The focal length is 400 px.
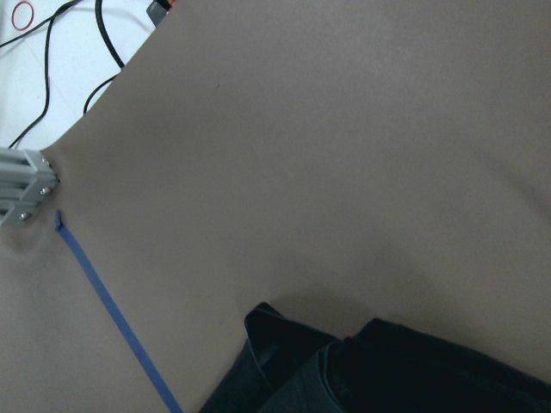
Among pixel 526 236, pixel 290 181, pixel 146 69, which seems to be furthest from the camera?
pixel 146 69

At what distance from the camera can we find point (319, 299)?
255 millimetres

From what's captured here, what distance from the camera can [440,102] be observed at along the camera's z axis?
0.24 metres

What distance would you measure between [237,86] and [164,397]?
0.24 metres

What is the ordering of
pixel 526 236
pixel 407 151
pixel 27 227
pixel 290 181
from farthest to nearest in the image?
pixel 27 227
pixel 290 181
pixel 407 151
pixel 526 236

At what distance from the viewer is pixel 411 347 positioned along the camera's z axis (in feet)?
0.74

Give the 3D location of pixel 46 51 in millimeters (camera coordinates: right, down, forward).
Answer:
(-310, -207, 533)

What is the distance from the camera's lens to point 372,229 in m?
0.25

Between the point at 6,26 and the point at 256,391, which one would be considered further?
the point at 6,26

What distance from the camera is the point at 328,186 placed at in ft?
0.86

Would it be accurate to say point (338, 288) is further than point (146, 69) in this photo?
No

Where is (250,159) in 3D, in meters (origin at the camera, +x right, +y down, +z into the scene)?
(-0.018, -0.033, 0.284)

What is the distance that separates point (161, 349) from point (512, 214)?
25.5 cm

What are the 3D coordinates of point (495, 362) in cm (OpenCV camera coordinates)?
(11.6, 8.3, 21.0)

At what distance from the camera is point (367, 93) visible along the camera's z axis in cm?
25.6

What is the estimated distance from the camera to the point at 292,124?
0.27m

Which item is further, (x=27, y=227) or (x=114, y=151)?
(x=27, y=227)

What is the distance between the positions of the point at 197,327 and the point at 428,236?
0.17 m

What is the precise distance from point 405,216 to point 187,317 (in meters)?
0.17

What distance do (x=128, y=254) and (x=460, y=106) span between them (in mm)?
261

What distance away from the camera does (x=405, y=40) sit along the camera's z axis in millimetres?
249

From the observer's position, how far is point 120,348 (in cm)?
31.8

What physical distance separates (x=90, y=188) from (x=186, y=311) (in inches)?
5.40
